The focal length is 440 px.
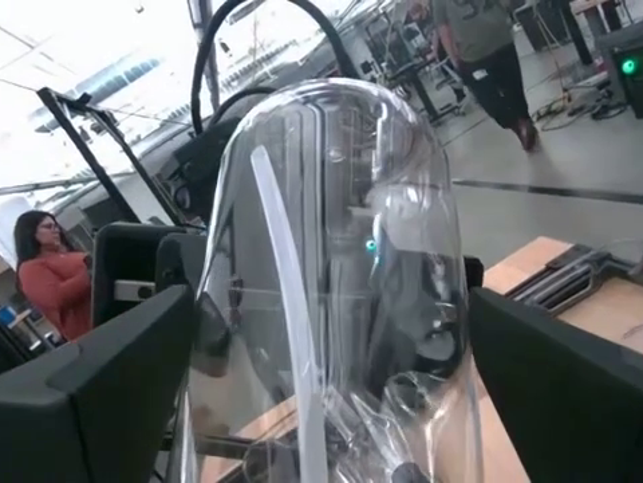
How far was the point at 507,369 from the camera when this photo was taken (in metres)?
0.092

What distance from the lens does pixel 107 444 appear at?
0.062 m

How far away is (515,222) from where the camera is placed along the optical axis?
2.885m

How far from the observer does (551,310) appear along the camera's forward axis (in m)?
0.632

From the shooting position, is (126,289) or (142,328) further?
(126,289)

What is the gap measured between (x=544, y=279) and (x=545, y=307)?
0.182 ft

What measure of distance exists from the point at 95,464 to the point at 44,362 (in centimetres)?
1.7

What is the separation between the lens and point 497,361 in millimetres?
96

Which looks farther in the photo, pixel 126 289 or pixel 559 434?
pixel 126 289

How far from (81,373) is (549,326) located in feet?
0.270

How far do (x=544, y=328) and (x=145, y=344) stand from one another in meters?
0.074

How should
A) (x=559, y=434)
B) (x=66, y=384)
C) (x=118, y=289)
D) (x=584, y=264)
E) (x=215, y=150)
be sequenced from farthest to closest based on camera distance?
(x=584, y=264) > (x=215, y=150) > (x=118, y=289) > (x=559, y=434) > (x=66, y=384)

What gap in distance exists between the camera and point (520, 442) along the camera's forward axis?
0.089 m

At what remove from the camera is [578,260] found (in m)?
0.669

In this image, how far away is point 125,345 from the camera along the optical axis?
0.225ft

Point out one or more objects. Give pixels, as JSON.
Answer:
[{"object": "person", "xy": [50, 274]}]

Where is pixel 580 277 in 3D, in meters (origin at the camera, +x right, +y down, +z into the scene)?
(0.368, 0.051, 0.640)

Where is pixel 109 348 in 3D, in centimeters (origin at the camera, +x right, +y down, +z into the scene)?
(-3.5, 1.7, 6.7)
